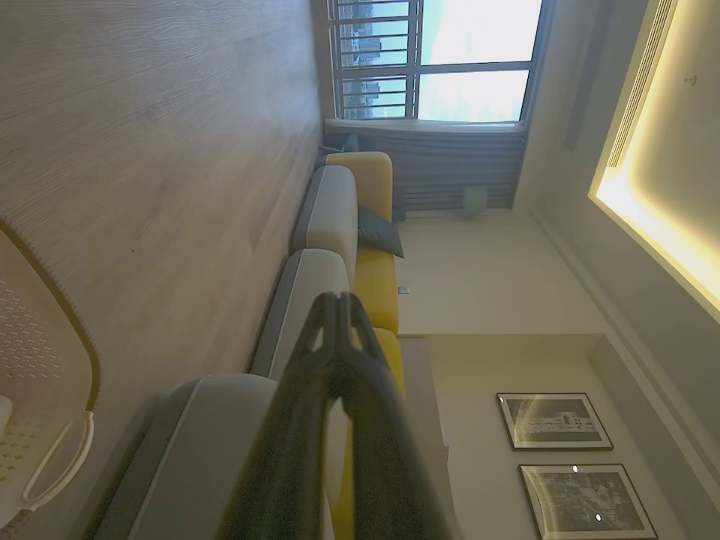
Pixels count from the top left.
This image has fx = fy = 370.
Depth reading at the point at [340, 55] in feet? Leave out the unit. 11.9
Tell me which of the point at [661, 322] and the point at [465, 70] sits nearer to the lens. point at [661, 322]
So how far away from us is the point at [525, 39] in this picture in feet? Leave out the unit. 12.4
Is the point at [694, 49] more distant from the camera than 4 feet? yes
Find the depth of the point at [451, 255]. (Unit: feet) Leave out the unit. 11.8
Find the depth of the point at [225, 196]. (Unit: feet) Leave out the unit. 4.1
